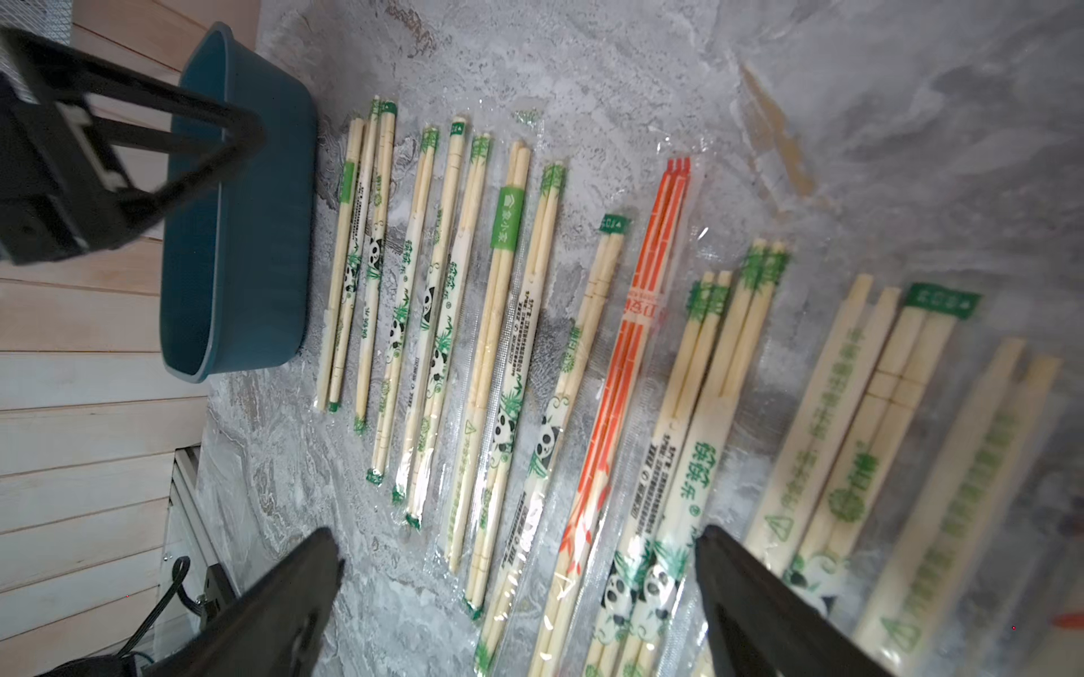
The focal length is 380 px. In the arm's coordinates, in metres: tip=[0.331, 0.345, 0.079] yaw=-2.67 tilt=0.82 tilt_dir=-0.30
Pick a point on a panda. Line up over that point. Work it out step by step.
Panda: pixel (611, 631)
Spot straight below the gripper: (627, 488)
Offset right in the picture ≈ -0.005 m
Offset up in the picture ≈ -0.050 m
Picture right, in the arm's axes = (cos(yaw), sin(yaw)) = (cos(-2.67), sin(-2.67)) = (-0.891, -0.454)
Picture up, in the arm's axes = (-sin(yaw), cos(yaw)) = (0.454, -0.891)
Move = offset right * picture right + offset up * picture up = -0.005 * (-0.891, -0.454) + (-0.050) * (0.454, -0.891) = (-0.018, 0.047) m
Goal = tip + move = (0.331, 0.345) + (-0.018, 0.047) = (0.313, 0.392) m
Length of the move = sqrt((-0.018)^2 + 0.047^2) = 0.050 m
Lined up already (within 0.02 m)? 0.050 >= 0.02, so no
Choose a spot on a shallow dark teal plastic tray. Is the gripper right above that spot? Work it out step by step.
Shallow dark teal plastic tray: pixel (235, 247)
Spot straight below the gripper: (627, 488)
Offset right in the picture ≈ -0.249 m
Offset up in the picture ≈ 0.115 m
Picture right, in the arm's axes = (cos(yaw), sin(yaw)) = (cos(-2.67), sin(-2.67)) = (-0.891, -0.454)
Picture up, in the arm's axes = (-sin(yaw), cos(yaw)) = (0.454, -0.891)
Move = offset right * picture right + offset up * picture up = -0.249 * (-0.891, -0.454) + 0.115 * (0.454, -0.891) = (0.274, 0.011) m
Goal = tip + move = (0.331, 0.345) + (0.274, 0.011) = (0.605, 0.356) m
Length of the move = sqrt(0.274^2 + 0.011^2) = 0.274 m
Lined up (within 0.02 m)? 0.274 >= 0.02, so no
